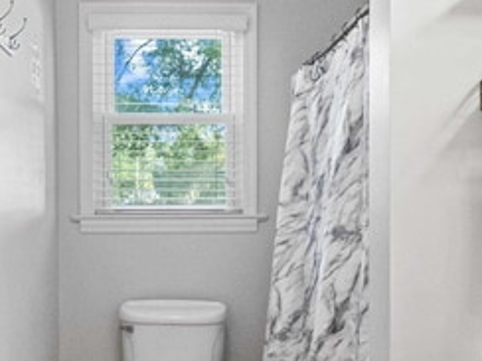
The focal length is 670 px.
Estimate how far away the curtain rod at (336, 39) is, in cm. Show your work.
Endpoints: (307, 66), (368, 6)
Physical size ≈ 27.6 cm
Size in pixels = √((368 - 307)² + (66 - 6)²) = 86 px
Distance = focal length · physical size / size in pixels = 670 · 27.6 / 86 = 215.0 cm
